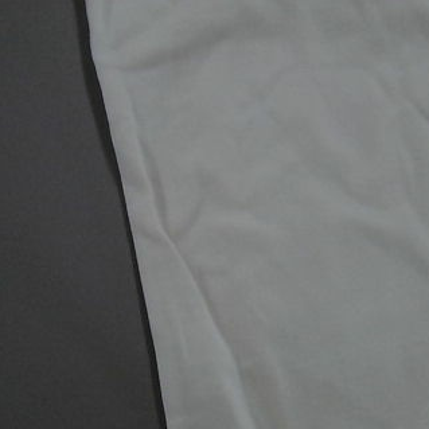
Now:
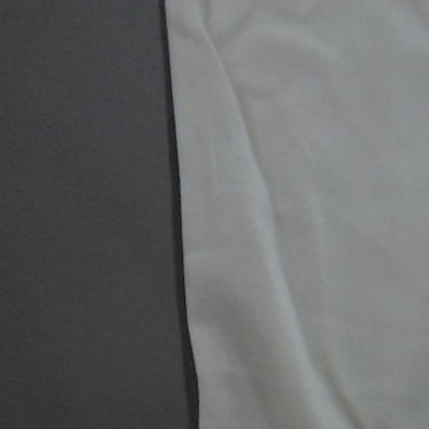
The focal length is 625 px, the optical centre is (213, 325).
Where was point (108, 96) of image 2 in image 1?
[88, 295]
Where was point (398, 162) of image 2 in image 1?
[339, 312]
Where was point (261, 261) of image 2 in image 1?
[233, 415]
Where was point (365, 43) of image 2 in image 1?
[298, 219]
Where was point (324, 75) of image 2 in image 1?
[267, 250]
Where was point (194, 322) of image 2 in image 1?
out of view
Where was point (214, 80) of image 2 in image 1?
[175, 268]
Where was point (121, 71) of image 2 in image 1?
[97, 273]
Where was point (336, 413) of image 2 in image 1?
out of view
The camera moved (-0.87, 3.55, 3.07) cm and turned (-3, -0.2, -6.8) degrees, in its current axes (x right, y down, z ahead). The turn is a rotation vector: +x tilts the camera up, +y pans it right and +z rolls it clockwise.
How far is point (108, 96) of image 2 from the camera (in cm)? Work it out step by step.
Same point in image 1: (88, 295)
Lens distortion: small
Without the rotation = (88, 295) rotated by (3, 0.2, 6.8) degrees = (96, 248)
Parallax in y = 248 - 96 = 152 px
Pixels from centre = 248 - 325 = -77 px
Depth = (focal length · move down - pixels from centre · move ahead) / parallax = (625 · 3.55 - (-77) · 3.07) / 152 = (2218.75 - (-236.39)) / 152 = 2455.14 / 152 = 16.2 cm
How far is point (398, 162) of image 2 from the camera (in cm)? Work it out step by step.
Same point in image 1: (339, 312)
Lens distortion: small
Without the rotation = (339, 312) rotated by (3, 0.2, 6.8) degrees = (344, 294)
Parallax in y = 294 - 162 = 132 px
Pixels from centre = 294 - 325 = -31 px
Depth = (focal length · move down - pixels from centre · move ahead) / parallax = (625 · 3.55 - (-31) · 3.07) / 132 = (2218.75 - (-95.17)) / 132 = 2313.92 / 132 = 17.5 cm
